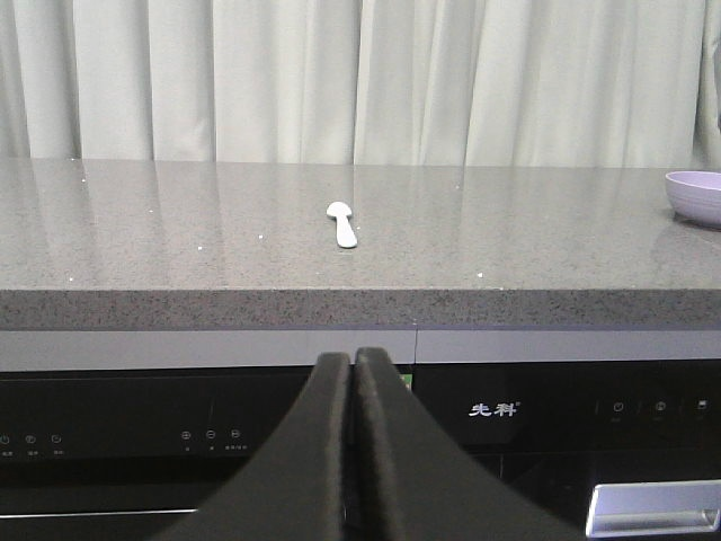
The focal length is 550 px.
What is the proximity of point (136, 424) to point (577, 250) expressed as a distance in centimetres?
50.6

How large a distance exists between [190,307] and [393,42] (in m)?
0.736

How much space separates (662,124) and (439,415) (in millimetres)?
884

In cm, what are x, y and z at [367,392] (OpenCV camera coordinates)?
(0.4, 2.5, 9.8)

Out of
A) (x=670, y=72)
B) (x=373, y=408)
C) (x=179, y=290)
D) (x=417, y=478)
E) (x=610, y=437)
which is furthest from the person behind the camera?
(x=670, y=72)

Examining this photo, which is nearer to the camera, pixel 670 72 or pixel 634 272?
pixel 634 272

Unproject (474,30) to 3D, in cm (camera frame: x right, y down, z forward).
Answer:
(24.2, -41.3, 106.9)

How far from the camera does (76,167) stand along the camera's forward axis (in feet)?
3.293

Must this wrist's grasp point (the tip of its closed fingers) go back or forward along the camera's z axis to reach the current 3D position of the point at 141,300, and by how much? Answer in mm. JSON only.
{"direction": "forward", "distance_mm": 389}

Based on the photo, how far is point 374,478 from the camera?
0.271 ft

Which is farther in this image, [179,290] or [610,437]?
[610,437]

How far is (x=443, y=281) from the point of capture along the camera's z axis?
542mm

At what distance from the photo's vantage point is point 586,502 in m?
0.638

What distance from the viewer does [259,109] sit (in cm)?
108.5

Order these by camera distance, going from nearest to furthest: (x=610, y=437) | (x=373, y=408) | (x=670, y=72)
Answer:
(x=373, y=408), (x=610, y=437), (x=670, y=72)

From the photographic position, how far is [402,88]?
3.582 ft

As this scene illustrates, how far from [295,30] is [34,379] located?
75.6 centimetres

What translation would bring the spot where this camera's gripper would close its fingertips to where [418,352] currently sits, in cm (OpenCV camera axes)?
(7.0, 7.4, 43.8)

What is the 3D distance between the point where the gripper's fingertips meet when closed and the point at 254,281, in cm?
41.9

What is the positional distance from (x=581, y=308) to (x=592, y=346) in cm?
5.6

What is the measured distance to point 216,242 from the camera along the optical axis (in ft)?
2.069

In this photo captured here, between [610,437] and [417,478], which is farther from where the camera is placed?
[610,437]

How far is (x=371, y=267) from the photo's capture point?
572 mm

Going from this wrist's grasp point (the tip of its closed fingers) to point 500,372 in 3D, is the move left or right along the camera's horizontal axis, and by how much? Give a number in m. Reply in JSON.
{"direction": "right", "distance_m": 0.156}

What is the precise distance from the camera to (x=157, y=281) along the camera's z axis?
52.4 cm

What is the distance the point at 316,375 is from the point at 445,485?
0.126ft

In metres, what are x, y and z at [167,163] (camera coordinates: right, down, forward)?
(-0.340, -0.159, 1.061)
